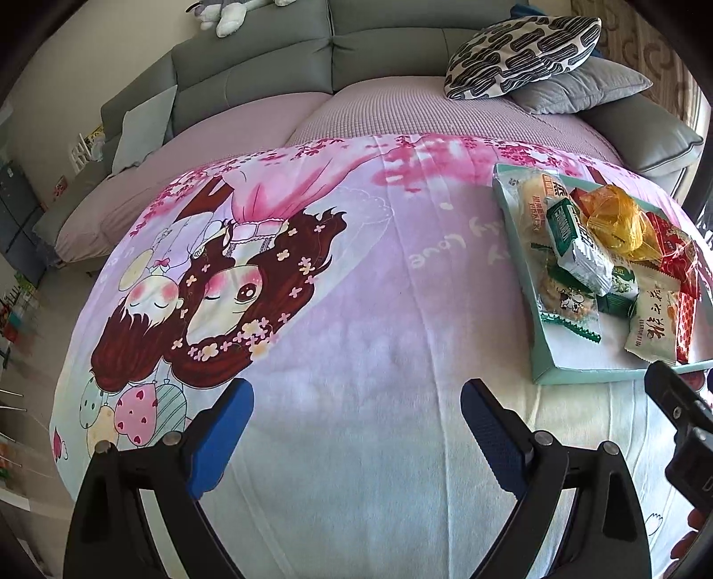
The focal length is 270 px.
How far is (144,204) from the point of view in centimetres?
55.1

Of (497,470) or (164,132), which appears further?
(164,132)

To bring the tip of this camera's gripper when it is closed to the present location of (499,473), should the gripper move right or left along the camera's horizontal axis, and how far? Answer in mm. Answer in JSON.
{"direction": "right", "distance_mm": 48}

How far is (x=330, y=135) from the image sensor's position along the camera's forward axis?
42.1cm

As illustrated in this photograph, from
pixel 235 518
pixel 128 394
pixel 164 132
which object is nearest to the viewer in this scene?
pixel 235 518

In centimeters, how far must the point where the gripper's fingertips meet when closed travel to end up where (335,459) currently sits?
6.1

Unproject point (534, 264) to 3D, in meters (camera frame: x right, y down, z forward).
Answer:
(0.147, -0.035, 0.188)

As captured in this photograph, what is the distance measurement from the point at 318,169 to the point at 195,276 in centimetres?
20.7

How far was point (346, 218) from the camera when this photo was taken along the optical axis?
26.1 cm

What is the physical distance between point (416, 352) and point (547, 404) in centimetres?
9.9

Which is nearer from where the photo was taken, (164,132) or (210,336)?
(210,336)

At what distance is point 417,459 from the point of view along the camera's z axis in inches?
5.46

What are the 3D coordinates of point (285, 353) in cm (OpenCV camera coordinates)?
(-5.1, 3.4, 19.3)

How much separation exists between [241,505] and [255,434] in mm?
54

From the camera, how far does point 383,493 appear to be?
131 mm

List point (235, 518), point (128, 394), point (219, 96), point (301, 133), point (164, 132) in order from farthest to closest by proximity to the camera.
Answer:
point (164, 132) → point (219, 96) → point (301, 133) → point (128, 394) → point (235, 518)

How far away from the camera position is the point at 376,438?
151 mm

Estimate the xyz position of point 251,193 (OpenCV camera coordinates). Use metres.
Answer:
(-0.135, -0.147, 0.316)

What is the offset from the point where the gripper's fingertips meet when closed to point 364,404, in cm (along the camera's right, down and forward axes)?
(0.6, 2.7, 3.4)

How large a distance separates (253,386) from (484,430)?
0.507 ft

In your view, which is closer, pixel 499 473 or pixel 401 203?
pixel 499 473

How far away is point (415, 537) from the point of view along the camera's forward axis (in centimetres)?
11.2

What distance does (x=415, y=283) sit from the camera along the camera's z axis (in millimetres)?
206

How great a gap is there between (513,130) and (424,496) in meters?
0.525

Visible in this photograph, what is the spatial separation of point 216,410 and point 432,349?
13.7 centimetres

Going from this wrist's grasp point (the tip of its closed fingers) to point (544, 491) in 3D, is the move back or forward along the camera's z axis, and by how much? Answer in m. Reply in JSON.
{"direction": "back", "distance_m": 0.087}

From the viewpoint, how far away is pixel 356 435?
153 millimetres
